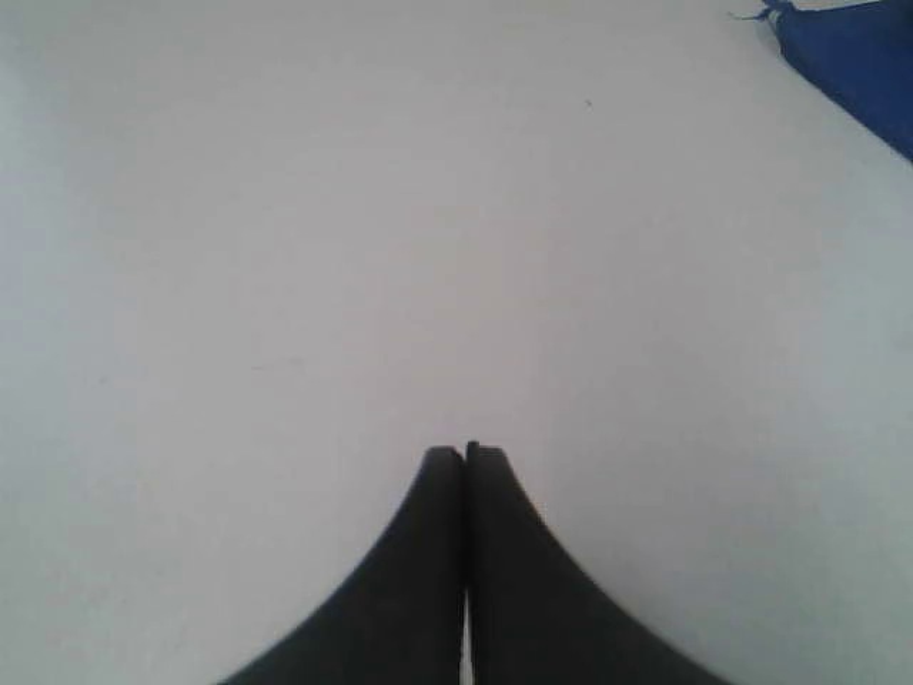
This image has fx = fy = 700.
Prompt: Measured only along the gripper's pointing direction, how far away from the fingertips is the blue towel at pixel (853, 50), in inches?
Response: About 13.1 inches.

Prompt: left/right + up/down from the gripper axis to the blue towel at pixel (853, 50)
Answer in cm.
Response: Right: 22.8 centimetres and up: 6.9 centimetres.

